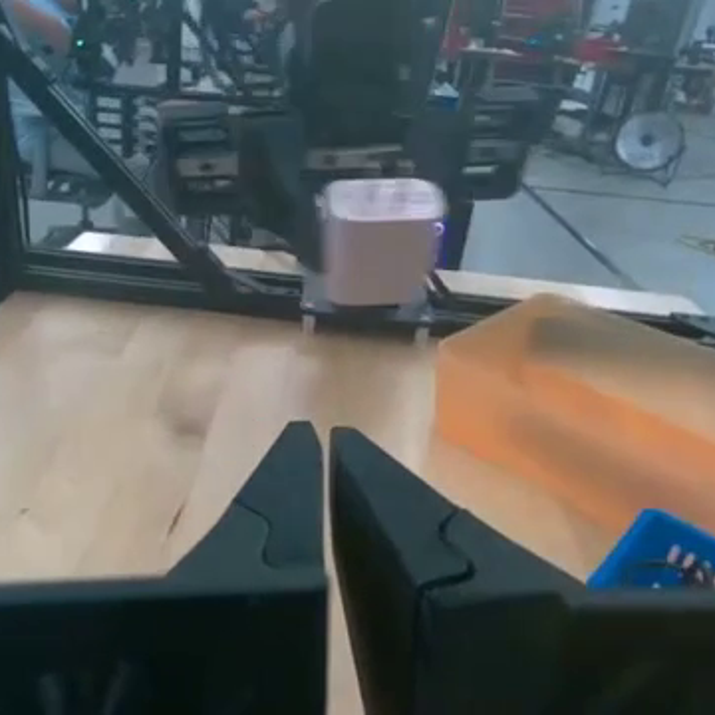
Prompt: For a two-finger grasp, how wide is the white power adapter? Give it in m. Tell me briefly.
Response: The white power adapter: about 0.043 metres.

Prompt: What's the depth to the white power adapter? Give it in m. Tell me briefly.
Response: Close to 0.246 metres.

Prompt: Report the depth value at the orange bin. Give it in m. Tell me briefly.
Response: Roughly 0.527 metres from the viewpoint.

